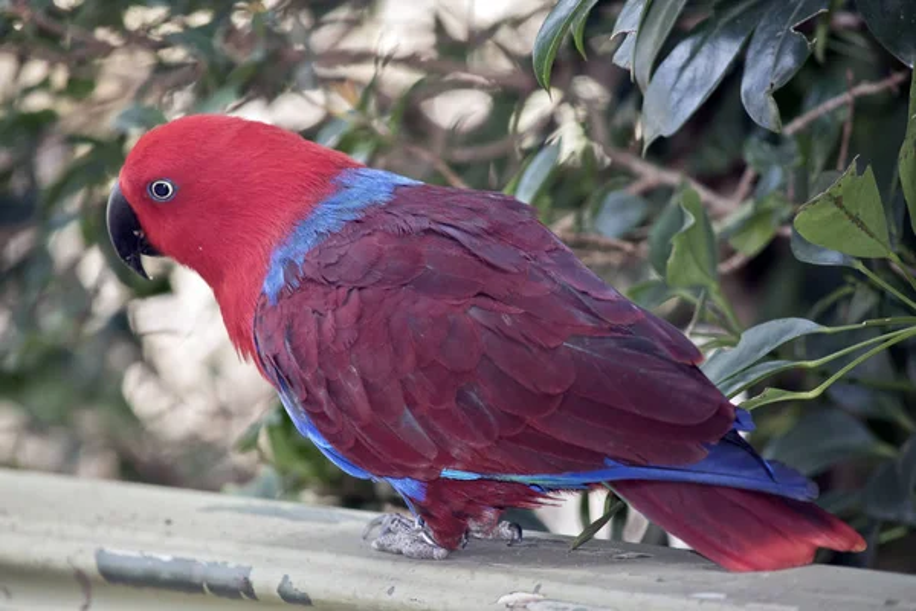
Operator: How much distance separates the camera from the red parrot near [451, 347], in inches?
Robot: 26.5 inches or so.
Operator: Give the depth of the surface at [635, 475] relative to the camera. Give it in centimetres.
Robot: Estimated at 65.4 centimetres.
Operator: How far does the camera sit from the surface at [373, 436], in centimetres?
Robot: 69.5 centimetres, roughly.
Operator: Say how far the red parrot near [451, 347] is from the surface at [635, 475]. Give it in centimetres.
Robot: Best guess: 8.4 centimetres.
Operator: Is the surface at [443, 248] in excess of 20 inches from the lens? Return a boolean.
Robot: true
